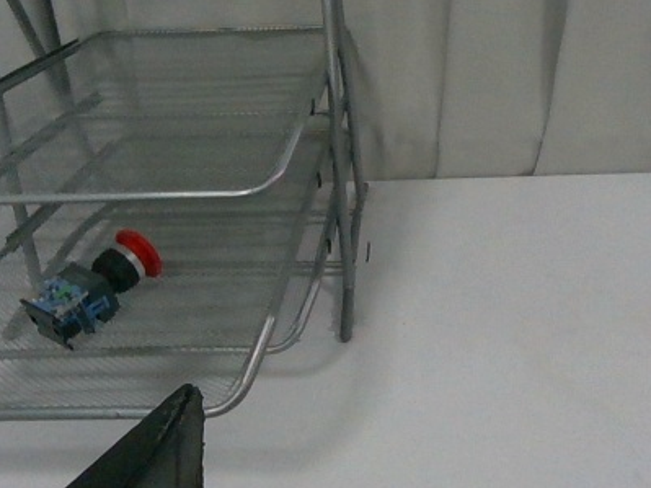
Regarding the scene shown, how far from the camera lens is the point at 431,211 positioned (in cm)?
70.3

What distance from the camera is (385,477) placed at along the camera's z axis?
0.412 meters

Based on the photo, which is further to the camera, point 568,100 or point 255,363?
point 568,100

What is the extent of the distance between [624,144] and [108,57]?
572mm

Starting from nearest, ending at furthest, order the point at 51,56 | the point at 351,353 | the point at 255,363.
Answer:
the point at 255,363 < the point at 351,353 < the point at 51,56

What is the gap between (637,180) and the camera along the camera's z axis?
28.78 inches

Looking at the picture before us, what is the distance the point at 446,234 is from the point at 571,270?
0.433ft

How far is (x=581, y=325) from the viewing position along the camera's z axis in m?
0.523

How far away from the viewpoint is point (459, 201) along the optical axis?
0.721 metres

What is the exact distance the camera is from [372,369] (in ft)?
1.635

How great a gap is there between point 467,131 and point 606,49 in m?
0.168

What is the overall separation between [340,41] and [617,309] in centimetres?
33.1

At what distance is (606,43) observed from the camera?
644 mm

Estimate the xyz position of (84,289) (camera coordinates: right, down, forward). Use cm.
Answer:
(-14.8, 2.8, 41.7)

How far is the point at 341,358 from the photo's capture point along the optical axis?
0.512 meters

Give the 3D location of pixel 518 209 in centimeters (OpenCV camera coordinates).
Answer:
(21.0, -3.7, 69.2)

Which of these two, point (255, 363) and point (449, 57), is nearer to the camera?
point (255, 363)

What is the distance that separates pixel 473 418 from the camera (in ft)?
1.464

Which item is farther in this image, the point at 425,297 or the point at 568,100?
the point at 568,100

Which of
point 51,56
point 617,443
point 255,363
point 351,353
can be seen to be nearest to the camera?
point 255,363

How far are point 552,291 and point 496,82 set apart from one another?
247mm

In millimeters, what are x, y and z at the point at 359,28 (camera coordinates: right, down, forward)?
(36, -221, 664)

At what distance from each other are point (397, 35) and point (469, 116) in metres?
0.122
